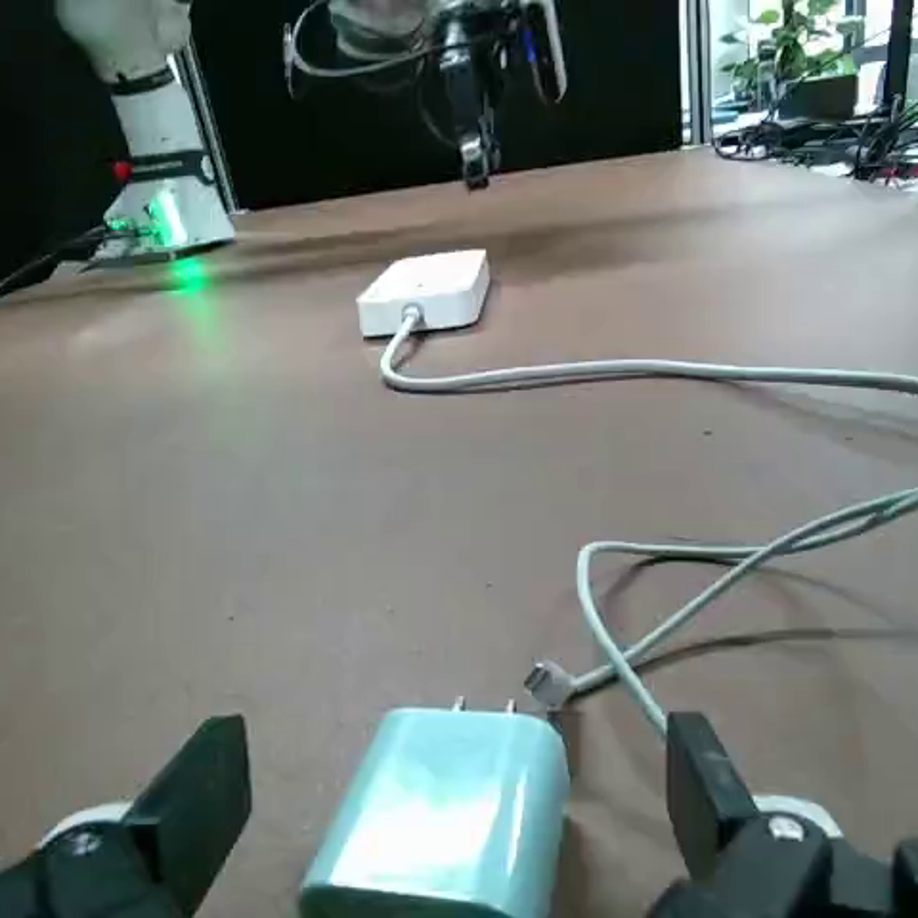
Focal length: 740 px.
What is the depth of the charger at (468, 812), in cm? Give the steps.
Physical size: about 4.4 cm
Endpoints: (335, 812), (565, 812)
Apparent size = 565 - 335 = 230 px
Distance from the camera = focal length * physical size / apparent size = 740 * 4.4 / 230 = 14.2 cm
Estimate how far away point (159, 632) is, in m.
0.244
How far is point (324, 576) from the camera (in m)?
0.263
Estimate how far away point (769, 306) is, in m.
0.487
